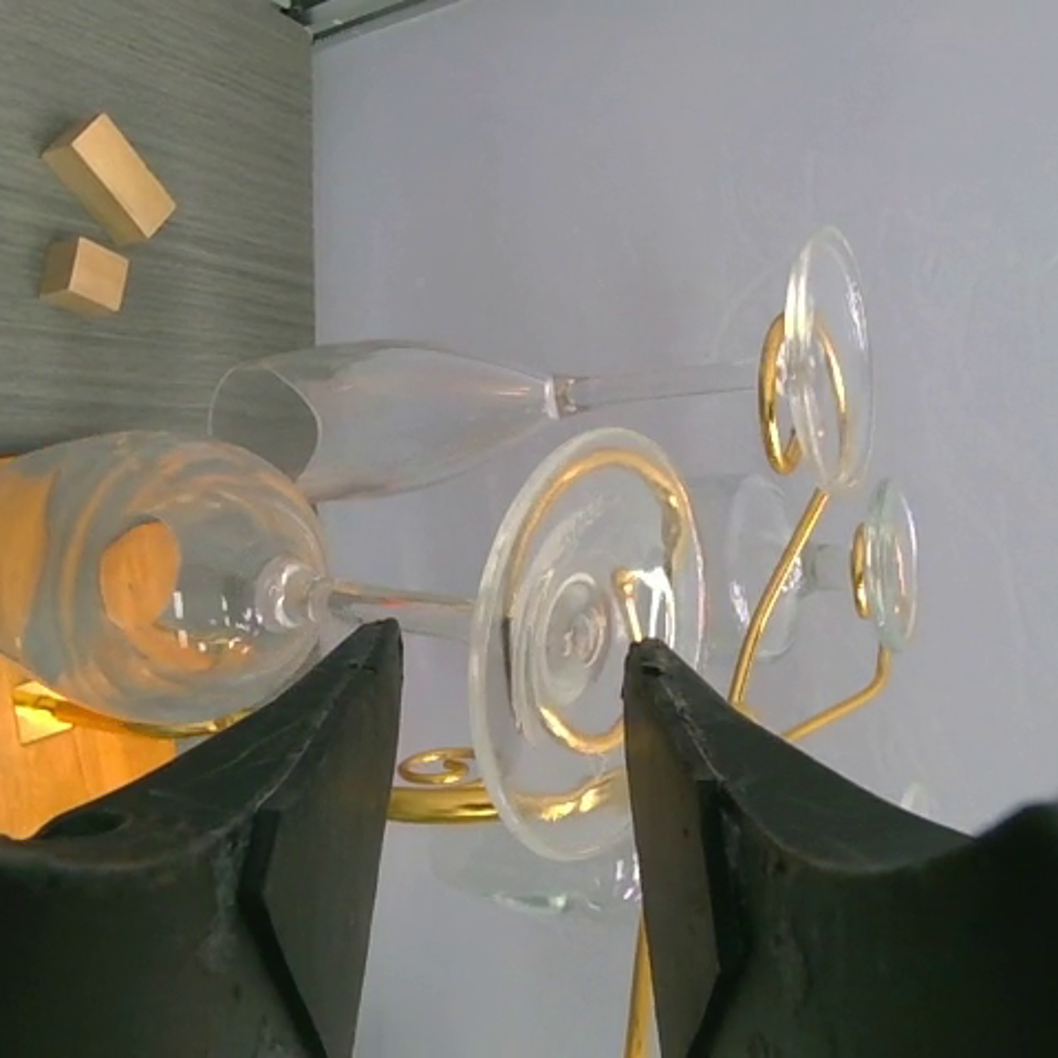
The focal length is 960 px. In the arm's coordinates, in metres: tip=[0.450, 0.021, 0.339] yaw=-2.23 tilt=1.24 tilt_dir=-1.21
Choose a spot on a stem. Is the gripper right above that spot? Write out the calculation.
Stem: pixel (693, 380)
Where the gripper would land: (506, 639)
Gap right in the image ≈ 0.321 m
Gap up in the image ≈ 0.113 m
Image right, in the arm's axes = (cos(yaw), sin(yaw)) = (cos(-2.23), sin(-2.23)) = (-0.612, -0.790)
Image up, in the arm's axes = (-sin(yaw), cos(yaw)) = (0.790, -0.612)
Move = gap right × image right + gap up × image up = 0.321 × (-0.612, -0.790) + 0.113 × (0.790, -0.612) = (-0.107, -0.323) m
Target = tip + move = (0.450, 0.021) + (-0.107, -0.323) = (0.343, -0.302) m
Length of the move = √((-0.107)² + (-0.323)²) = 0.340 m
Lined up (within 0.02 m)? 0.340 ≥ 0.02, so no
